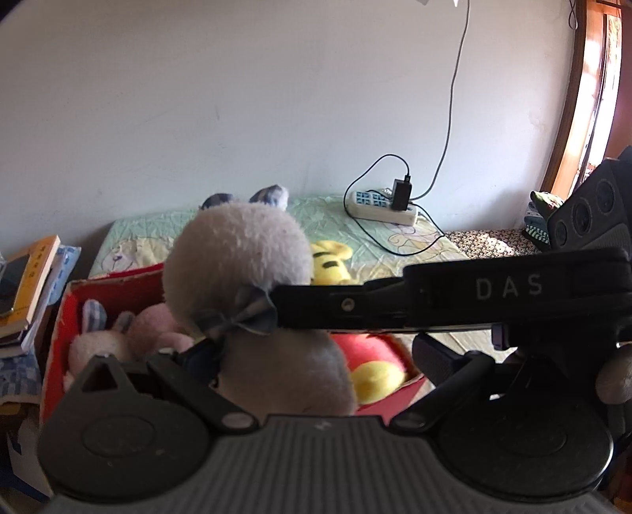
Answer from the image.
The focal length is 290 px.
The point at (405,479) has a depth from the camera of 4.1 centimeters.
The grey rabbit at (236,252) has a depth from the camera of 10.9 centimeters.
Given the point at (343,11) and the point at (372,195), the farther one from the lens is the point at (372,195).
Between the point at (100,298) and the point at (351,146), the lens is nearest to the point at (100,298).
